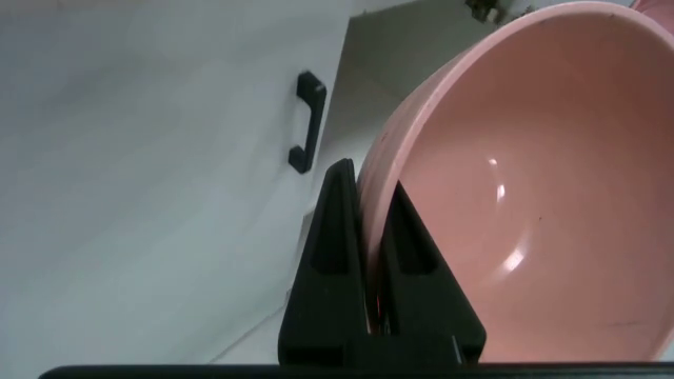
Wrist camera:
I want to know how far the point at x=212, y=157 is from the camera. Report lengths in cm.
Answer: 26.2 cm
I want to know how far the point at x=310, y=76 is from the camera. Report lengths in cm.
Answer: 27.1 cm
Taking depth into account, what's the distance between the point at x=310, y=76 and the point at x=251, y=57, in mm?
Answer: 59 mm
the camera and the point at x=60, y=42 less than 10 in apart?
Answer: yes
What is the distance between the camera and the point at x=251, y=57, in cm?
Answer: 22.3 cm
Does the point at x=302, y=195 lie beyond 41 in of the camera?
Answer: no
